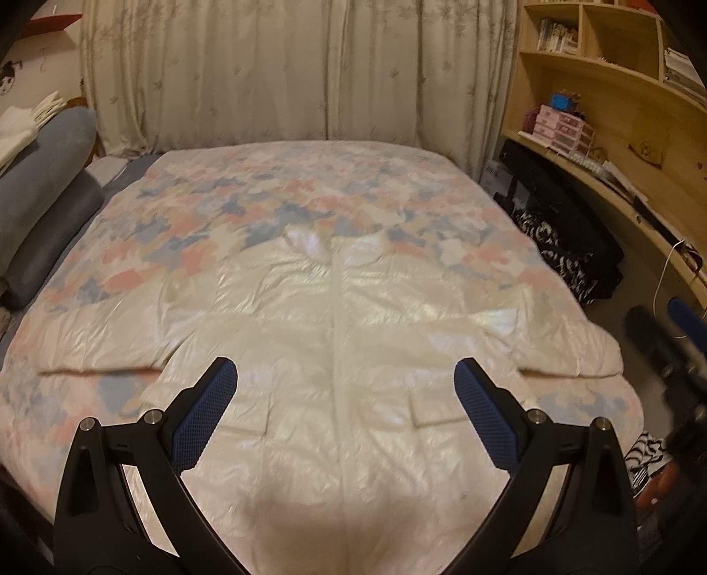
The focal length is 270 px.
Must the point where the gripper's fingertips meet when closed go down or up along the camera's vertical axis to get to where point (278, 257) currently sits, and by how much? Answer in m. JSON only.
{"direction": "up", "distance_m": 0.082}

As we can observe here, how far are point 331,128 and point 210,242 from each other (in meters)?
1.16

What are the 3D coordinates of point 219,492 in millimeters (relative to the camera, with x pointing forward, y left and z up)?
(246, 172, -283)

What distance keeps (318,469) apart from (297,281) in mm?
356

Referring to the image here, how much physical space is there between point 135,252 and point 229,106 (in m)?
1.21

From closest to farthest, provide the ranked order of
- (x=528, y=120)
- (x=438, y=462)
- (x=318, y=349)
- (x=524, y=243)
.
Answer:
1. (x=438, y=462)
2. (x=318, y=349)
3. (x=524, y=243)
4. (x=528, y=120)

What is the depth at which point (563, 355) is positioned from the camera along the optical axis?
18.70 inches

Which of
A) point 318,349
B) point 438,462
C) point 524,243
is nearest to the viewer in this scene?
point 438,462

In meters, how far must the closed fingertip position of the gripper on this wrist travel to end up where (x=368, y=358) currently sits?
0.32

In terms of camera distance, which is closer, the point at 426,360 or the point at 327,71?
the point at 426,360

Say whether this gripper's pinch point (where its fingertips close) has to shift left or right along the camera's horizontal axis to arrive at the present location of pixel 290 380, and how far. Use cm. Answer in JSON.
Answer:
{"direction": "left", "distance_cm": 9.0}

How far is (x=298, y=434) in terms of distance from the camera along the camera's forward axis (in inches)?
13.28

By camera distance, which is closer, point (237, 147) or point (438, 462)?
point (438, 462)

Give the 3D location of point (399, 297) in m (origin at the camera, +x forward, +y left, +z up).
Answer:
(0.548, -0.103, -0.036)

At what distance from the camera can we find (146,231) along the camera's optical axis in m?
0.69

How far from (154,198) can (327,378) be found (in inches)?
40.28

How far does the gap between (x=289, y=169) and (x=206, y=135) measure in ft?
2.78

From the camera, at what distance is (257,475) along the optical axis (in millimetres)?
282

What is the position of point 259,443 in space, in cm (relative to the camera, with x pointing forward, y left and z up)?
(31.9, 12.7, -23.3)

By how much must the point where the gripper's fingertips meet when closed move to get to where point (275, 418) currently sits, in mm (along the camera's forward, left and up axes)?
(217, 107, -167)

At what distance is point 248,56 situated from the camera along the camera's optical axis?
1114 mm

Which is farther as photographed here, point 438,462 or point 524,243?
point 524,243

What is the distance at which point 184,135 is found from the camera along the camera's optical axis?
1.37m

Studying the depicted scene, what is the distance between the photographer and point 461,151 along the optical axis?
1474 mm

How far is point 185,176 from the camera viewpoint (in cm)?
103.7

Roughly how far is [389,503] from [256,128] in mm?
1803

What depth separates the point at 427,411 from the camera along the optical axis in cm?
37.8
